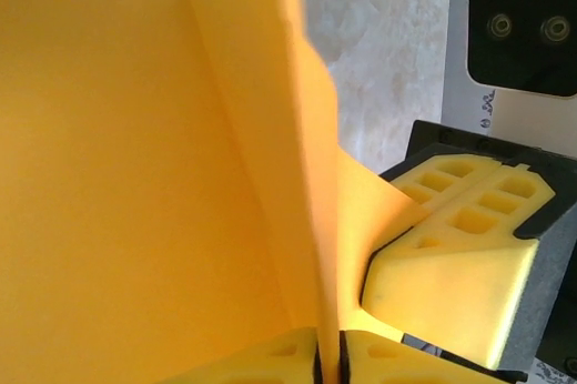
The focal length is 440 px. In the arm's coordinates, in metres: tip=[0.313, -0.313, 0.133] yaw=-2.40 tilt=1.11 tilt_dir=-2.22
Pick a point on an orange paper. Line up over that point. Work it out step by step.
Orange paper: pixel (115, 198)
Spot straight below the gripper: (45, 252)
Gap right in the picture ≈ 0.021 m
Gap up in the picture ≈ 0.013 m
Picture right, in the arm's axes = (cos(yaw), sin(yaw)) = (cos(-2.40), sin(-2.40)) = (-0.737, -0.675)
Picture up, in the arm's axes = (-sin(yaw), cos(yaw)) = (0.675, -0.737)
Move = gap right · picture right + gap up · picture up = 0.021 · (-0.737, -0.675) + 0.013 · (0.675, -0.737) = (-0.007, -0.024) m
Target = tip + move = (0.313, -0.313) + (-0.007, -0.024) = (0.306, -0.337) m
Length of the move = √((-0.007)² + (-0.024)²) = 0.025 m
Lined up already (within 0.02 m)? 0.025 ≥ 0.02, so no
